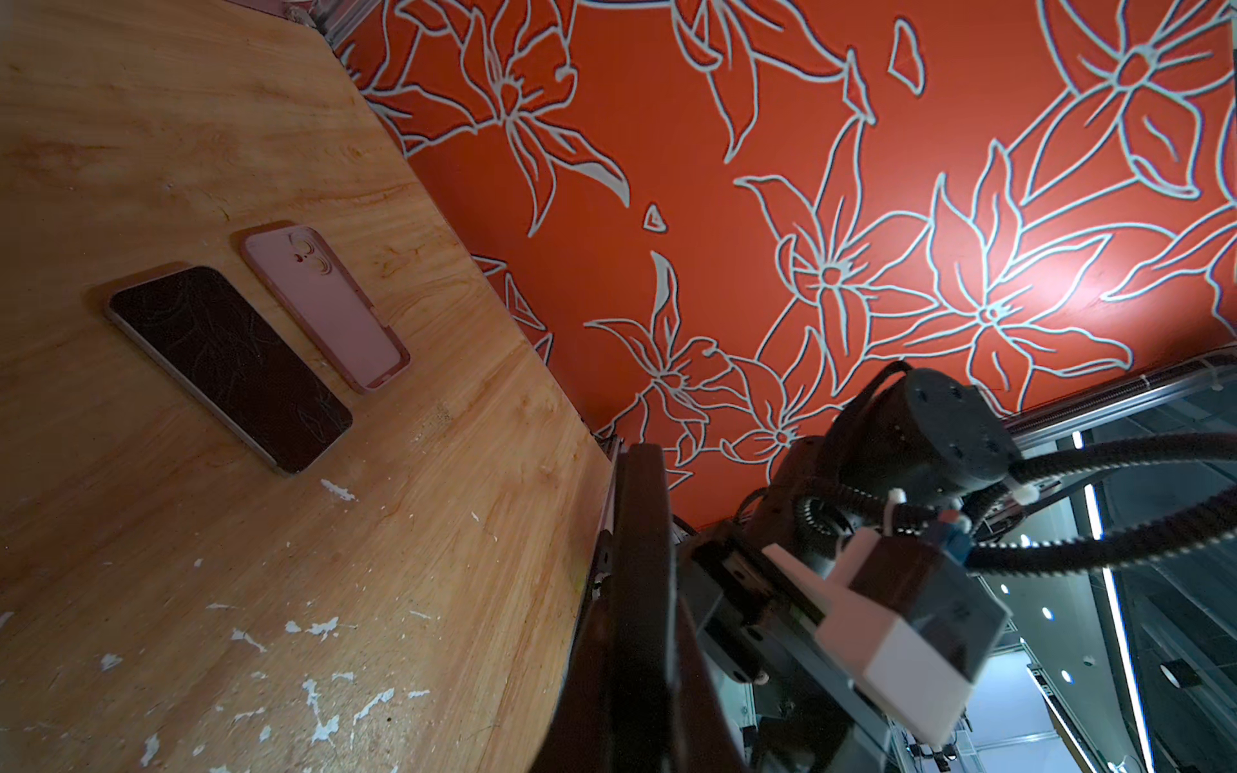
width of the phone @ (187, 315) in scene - 70 millimetres.
